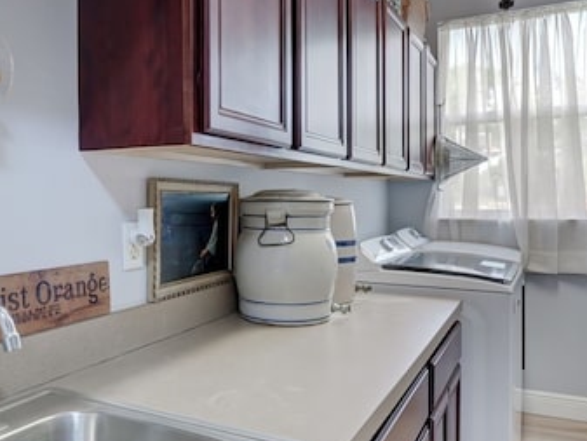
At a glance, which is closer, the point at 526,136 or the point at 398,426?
the point at 398,426

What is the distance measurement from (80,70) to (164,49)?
9.3 inches

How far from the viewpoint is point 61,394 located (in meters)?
1.02

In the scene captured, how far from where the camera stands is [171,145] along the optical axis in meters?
1.06

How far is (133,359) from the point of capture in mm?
1247

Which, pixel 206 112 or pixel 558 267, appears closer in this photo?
pixel 206 112

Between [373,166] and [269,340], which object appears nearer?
[269,340]

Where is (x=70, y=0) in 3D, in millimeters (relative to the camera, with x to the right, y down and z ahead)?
(-478, -470, 1118)

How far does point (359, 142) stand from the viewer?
6.10 feet

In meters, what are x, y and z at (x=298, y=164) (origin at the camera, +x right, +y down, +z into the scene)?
(0.01, -0.18, 1.77)

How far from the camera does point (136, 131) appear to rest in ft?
3.53

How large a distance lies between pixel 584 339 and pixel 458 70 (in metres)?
1.68

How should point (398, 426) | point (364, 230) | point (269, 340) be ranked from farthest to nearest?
point (364, 230)
point (269, 340)
point (398, 426)

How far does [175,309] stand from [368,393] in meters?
0.58

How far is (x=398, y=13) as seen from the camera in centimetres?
231

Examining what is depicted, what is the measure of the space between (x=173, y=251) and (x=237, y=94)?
0.52 metres

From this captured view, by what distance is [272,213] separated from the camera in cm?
162

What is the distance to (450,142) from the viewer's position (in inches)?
132

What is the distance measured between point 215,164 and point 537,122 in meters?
2.30

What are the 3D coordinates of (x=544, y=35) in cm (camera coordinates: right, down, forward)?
(139, -104, 321)

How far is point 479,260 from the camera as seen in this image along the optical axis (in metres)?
2.74

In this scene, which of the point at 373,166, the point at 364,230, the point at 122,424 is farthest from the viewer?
the point at 364,230

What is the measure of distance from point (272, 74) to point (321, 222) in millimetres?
529
